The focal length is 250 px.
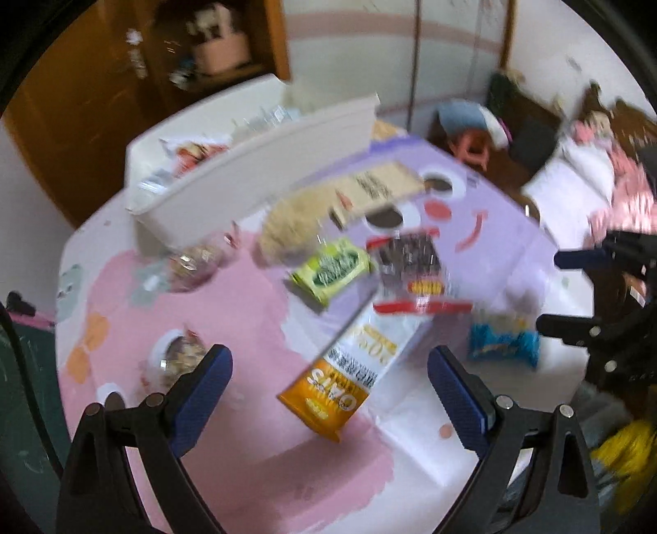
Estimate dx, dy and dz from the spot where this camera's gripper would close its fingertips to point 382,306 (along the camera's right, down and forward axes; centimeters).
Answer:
(4.2, -1.4, 5.5)

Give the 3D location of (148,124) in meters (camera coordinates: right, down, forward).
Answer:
(-0.938, -0.810, 0.884)

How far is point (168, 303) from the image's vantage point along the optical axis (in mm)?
221

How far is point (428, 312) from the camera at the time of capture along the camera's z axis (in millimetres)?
179

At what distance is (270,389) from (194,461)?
9.8cm

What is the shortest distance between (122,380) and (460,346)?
32.3 cm

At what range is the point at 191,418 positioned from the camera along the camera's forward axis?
6.7 cm

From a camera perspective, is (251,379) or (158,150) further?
(158,150)

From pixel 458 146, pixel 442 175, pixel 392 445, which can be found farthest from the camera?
pixel 458 146

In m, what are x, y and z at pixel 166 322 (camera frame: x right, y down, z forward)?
(-0.158, 0.043, 0.210)

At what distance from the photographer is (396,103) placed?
3.474 ft

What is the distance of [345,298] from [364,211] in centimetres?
9.6

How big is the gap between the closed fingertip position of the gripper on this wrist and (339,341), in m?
0.048

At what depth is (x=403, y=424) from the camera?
6.16 inches

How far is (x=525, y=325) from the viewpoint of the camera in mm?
164

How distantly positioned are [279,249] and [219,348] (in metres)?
0.128

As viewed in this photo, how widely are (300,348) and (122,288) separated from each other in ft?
0.782

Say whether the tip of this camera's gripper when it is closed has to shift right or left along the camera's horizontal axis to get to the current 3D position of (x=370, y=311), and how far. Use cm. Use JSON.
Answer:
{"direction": "right", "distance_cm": 3.3}

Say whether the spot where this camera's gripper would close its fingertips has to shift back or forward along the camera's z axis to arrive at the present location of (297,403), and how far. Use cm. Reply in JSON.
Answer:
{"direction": "forward", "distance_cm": 2.9}

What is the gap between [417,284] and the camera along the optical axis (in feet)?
0.618

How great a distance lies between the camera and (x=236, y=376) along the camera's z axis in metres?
0.183

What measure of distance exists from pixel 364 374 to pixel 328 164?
24.4 cm

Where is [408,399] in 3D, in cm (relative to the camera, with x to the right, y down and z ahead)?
(6.1, 9.0, 16.6)

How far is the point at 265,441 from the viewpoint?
156 mm

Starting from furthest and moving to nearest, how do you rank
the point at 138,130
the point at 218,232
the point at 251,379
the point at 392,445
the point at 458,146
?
the point at 458,146
the point at 138,130
the point at 218,232
the point at 251,379
the point at 392,445

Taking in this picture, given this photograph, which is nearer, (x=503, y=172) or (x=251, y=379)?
(x=251, y=379)

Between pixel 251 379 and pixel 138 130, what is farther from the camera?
pixel 138 130
